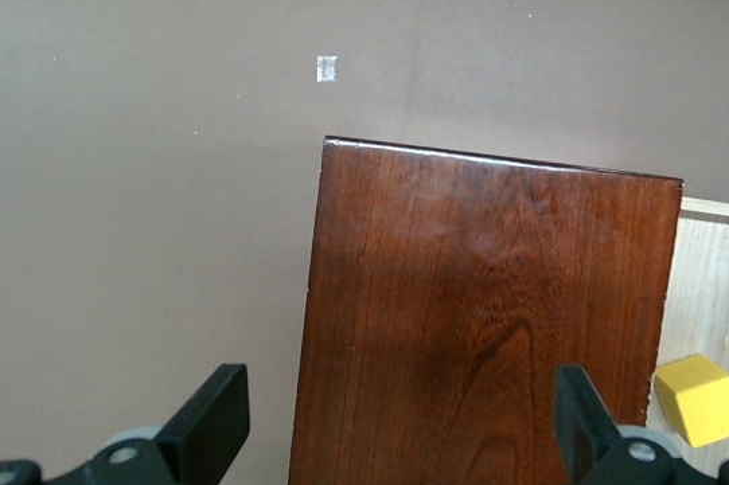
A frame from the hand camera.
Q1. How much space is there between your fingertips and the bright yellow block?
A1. roughly 34.7 cm

